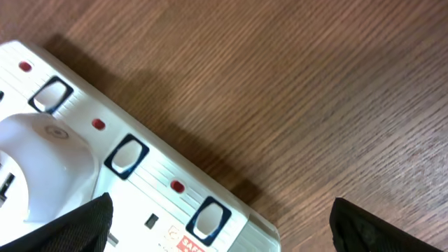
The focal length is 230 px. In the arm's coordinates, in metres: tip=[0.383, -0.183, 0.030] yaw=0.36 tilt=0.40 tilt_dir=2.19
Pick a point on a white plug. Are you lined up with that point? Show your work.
White plug: pixel (42, 161)
Spot straight below the gripper: (228, 183)
Offset right in the image ≈ -0.069 m
Offset up in the image ≈ 0.020 m
Image right, in the arm's axes = (cos(yaw), sin(yaw)) = (cos(0.36), sin(0.36)) = (0.936, 0.352)
Image up, in the arm's axes = (-sin(yaw), cos(yaw)) = (-0.352, 0.936)
Move = offset right × image right + offset up × image up = -0.069 × (0.936, 0.352) + 0.020 × (-0.352, 0.936) = (-0.072, -0.006) m
New position = tip + move = (0.383, -0.183) + (-0.072, -0.006) = (0.311, -0.189) m
Distance to move = √((-0.072)² + (-0.006)²) = 0.072 m
Lined up (within 0.02 m)? 0.072 ≥ 0.02, so no
